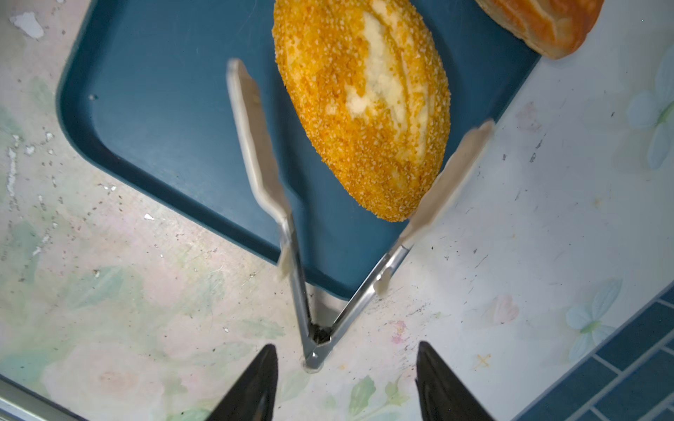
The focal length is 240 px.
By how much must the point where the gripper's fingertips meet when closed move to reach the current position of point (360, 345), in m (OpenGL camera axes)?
(0.020, -0.074, -0.159)

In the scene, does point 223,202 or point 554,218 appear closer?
point 223,202

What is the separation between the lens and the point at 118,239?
0.189 metres

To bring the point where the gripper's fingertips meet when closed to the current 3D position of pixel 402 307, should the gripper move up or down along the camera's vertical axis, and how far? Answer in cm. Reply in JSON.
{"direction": "down", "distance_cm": 3.5}

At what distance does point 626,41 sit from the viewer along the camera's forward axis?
0.721ft

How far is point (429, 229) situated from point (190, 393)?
0.280m

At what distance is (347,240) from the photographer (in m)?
0.218

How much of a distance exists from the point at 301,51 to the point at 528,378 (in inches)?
16.95

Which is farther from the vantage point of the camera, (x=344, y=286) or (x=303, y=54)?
(x=344, y=286)

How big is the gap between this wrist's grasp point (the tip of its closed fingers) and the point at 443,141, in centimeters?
12.8

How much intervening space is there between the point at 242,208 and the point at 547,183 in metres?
0.298

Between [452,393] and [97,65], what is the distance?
0.845 feet

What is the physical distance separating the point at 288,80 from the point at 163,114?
0.340 ft

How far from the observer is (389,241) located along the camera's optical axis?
22.5 cm

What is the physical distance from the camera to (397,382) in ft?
0.901

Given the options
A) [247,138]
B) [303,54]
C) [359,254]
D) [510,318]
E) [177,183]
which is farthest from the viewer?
[510,318]

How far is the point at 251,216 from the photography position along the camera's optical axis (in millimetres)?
199

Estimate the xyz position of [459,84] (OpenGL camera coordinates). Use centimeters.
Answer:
(9.8, 10.7, -20.0)

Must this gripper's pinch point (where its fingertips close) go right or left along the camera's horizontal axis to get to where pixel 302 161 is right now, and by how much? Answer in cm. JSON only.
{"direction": "left", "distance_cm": 3.1}

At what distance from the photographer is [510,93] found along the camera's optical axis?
0.207 metres

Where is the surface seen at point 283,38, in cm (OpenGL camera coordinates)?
(-3.2, 9.3, -12.9)

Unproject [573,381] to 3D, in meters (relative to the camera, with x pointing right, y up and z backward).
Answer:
(0.362, -0.235, -0.370)

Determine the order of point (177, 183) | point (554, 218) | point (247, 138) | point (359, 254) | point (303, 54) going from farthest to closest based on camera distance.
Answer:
1. point (554, 218)
2. point (359, 254)
3. point (177, 183)
4. point (247, 138)
5. point (303, 54)

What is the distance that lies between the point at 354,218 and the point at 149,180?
163mm

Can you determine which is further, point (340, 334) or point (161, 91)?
point (340, 334)

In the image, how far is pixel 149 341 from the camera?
8.40 inches

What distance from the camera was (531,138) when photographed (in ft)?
0.749
